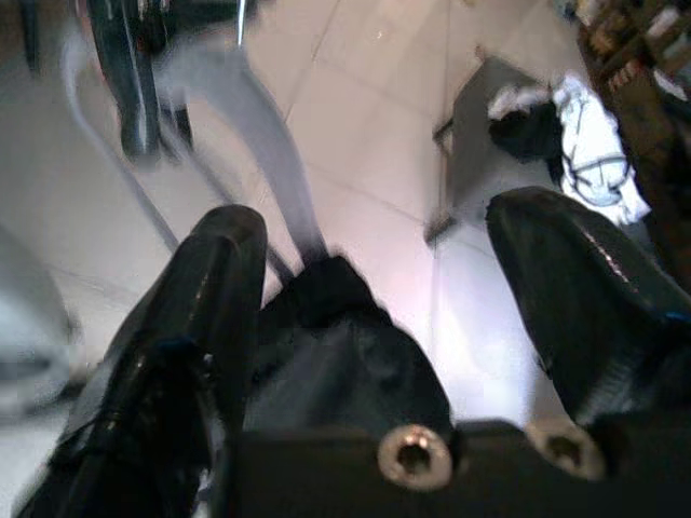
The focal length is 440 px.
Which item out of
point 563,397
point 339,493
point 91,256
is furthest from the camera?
point 91,256

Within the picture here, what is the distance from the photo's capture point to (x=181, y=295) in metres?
0.06

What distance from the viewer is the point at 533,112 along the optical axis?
3.310 ft

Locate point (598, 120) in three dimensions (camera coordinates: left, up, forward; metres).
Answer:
(-0.573, 0.291, 0.934)

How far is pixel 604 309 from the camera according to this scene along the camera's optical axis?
0.209ft

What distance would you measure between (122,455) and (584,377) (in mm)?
69

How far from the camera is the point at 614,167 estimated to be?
0.95 metres

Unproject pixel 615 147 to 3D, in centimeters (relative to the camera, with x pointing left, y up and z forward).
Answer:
(-62.1, 23.5, 94.9)

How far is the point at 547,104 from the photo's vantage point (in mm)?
1006

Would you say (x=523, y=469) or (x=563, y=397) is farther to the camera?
(x=563, y=397)

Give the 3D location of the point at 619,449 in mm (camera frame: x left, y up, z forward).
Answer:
(-34, -24, 50)

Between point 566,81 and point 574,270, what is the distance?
111.7cm

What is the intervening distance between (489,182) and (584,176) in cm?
20.8

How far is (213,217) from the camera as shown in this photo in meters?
0.09

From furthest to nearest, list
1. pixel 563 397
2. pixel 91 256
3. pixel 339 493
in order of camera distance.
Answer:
pixel 91 256, pixel 563 397, pixel 339 493

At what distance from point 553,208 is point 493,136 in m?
1.05

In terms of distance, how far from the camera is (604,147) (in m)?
0.94

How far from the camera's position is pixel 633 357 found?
60mm

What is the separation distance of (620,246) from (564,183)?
1040 millimetres

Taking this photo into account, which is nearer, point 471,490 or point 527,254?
point 471,490

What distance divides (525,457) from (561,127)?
1074 mm

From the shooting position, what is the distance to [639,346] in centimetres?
5.9

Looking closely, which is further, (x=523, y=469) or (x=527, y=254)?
(x=527, y=254)
